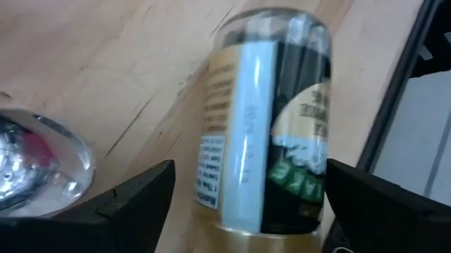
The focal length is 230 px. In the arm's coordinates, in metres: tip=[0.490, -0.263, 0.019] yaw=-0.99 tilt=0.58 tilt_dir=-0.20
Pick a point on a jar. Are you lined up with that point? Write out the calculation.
Jar: pixel (271, 119)
Where the gripper would land: (248, 168)
Offset right in the image ≈ -0.007 m (measured parallel to the ground, though from here the point appears right of the landing spot)
Offset up in the image ≈ 0.020 m
Image right, in the arm's axes = (cos(yaw), sin(yaw)) = (cos(-0.99), sin(-0.99)) = (0.549, -0.836)
Image up, in the arm's axes = (-sin(yaw), cos(yaw)) = (0.836, 0.549)
Move = offset right × image right + offset up × image up = -0.007 × (0.549, -0.836) + 0.020 × (0.836, 0.549) = (0.013, 0.017) m
New position = tip + move = (0.490, -0.263) + (0.013, 0.017) = (0.503, -0.246) m
Distance to move = √(0.013² + 0.017²) = 0.021 m
Lined up (within 0.02 m)? 0.021 ≥ 0.02, so no
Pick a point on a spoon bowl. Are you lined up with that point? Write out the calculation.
Spoon bowl: pixel (35, 165)
Where the gripper would land: (248, 168)
Offset right in the image ≈ -0.082 m
Offset up in the image ≈ 0.005 m
Image right, in the arm's axes = (cos(yaw), sin(yaw)) = (cos(-0.99), sin(-0.99)) = (0.549, -0.836)
Image up, in the arm's axes = (-sin(yaw), cos(yaw)) = (0.836, 0.549)
Move = offset right × image right + offset up × image up = -0.082 × (0.549, -0.836) + 0.005 × (0.836, 0.549) = (-0.041, 0.071) m
New position = tip + move = (0.490, -0.263) + (-0.041, 0.071) = (0.449, -0.192) m
Distance to move = √((-0.041)² + 0.071²) = 0.082 m
Lined up (within 0.02 m)? 0.082 ≥ 0.02, so no
